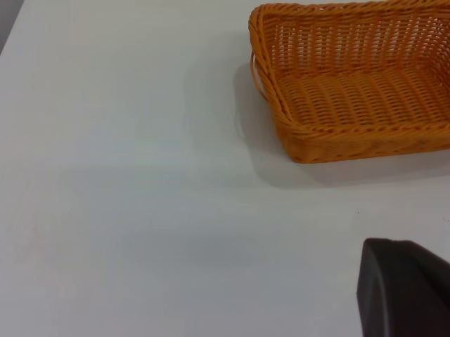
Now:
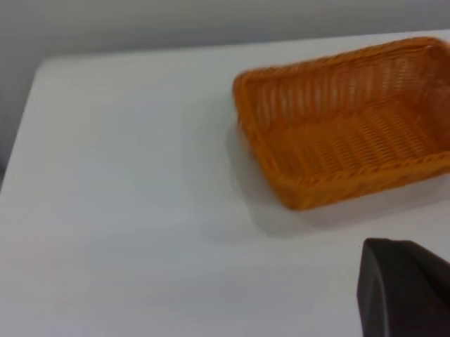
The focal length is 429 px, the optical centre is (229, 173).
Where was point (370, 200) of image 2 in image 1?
[381, 162]
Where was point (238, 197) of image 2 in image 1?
[241, 141]
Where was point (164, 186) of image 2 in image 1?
[161, 118]
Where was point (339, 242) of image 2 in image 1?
[343, 201]
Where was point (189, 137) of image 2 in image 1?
[194, 70]
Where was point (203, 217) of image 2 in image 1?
[201, 157]
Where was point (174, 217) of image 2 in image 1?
[170, 153]
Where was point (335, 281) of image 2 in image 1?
[334, 239]
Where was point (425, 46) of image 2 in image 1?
out of view
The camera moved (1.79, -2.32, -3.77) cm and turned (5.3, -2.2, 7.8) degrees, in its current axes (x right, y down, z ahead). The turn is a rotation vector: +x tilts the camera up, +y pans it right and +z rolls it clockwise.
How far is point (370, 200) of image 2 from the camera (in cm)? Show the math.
Match in image 1: (381, 162)
Lens distortion: small
With the camera's turn undone = (381, 162) rotated by (-5.3, 2.2, -7.8) degrees = (399, 180)
Disparity in x = 399 - 370 = 29 px
Pixels from centre = 399 - 229 = 170 px
Depth = (focal length * move right - pixels from centre * move ahead) / disparity = (429 * 1.79 - 170 * (-3.77)) / 29 = (767.91 - (-640.9)) / 29 = 1408.81 / 29 = 48.6 cm
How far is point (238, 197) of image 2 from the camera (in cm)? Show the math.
Match in image 1: (241, 141)
Lens distortion: small
With the camera's turn undone = (241, 141) rotated by (-5.3, 2.2, -7.8) degrees = (256, 178)
Disparity in y = 178 - 197 = -19 px
Pixels from centre = 178 - 173 = 5 px
Depth = (focal length * move down - pixels from centre * move ahead) / disparity = (429 * (-2.32) - 5 * (-3.77)) / (-19) = (-995.28 - (-18.85)) / (-19) = -976.43 / (-19) = 51.4 cm
